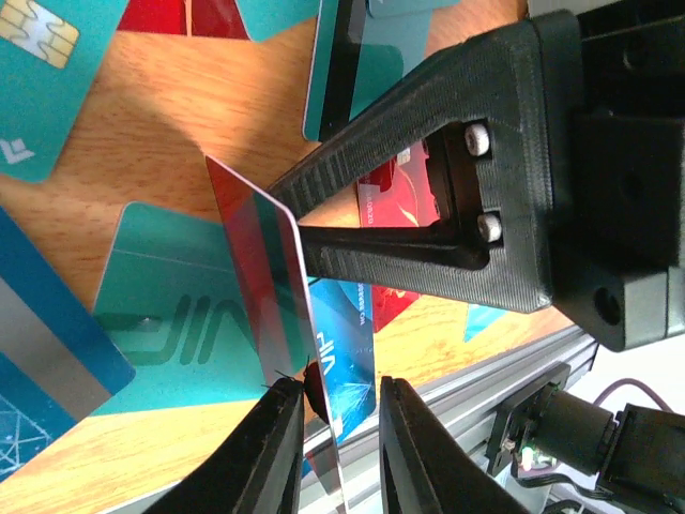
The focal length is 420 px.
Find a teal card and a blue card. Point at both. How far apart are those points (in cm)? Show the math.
Teal card: at (169, 305), depth: about 10.8 cm
Blue card: at (268, 18), depth: about 10.7 cm
Gap in the image plane: about 7.8 cm
Depth gap = 10.8 - 10.7 = 0.1 cm
Total distance = sqrt(gap in the image plane^2 + depth gap^2) = sqrt(7.8^2 + 0.1^2) = 7.8 cm
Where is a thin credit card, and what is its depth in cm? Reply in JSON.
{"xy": [62, 368], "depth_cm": 9.3}
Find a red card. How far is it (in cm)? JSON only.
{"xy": [396, 197], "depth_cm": 16.6}
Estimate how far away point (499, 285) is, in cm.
10.1
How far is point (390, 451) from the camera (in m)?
0.081
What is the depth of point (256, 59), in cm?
10.8
